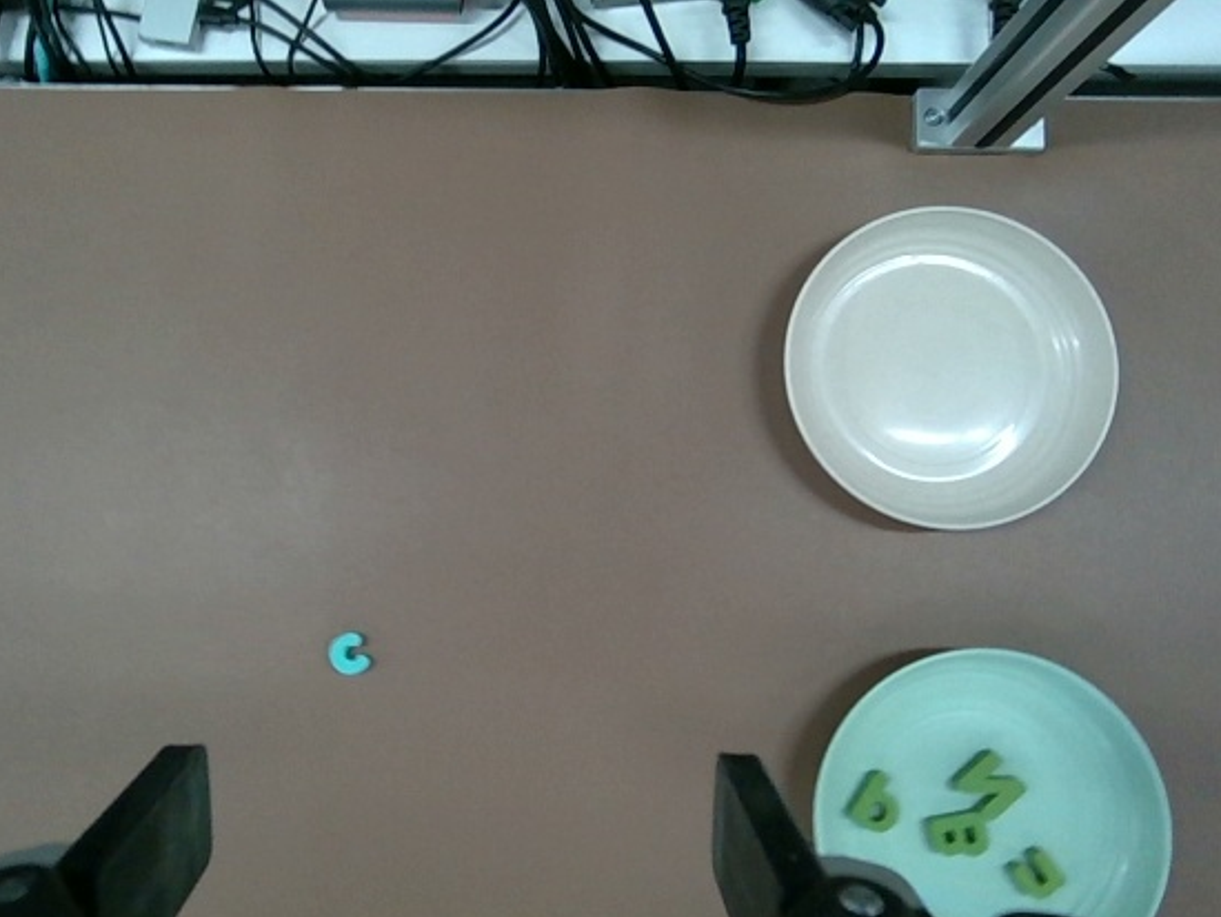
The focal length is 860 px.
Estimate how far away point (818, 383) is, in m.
0.54
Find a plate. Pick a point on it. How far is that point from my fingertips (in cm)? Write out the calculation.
Where the fingertips would meet: at (463, 794), depth ≈ 16.4 cm
Plate: at (951, 349), depth ≈ 53.8 cm
Forward = object depth - fingertip depth = 53.8 - 16.4 = 37.4 cm
Right of the fingertips ≈ 28.3 cm
Down from the fingertips ≈ -13.7 cm
Straight-line distance = sqrt(forward^2 + right^2 + down^2) = sqrt(37.4^2 + 28.3^2 + (-13.7)^2) = 48.9 cm
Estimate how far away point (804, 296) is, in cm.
52.5
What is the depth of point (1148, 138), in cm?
55.0
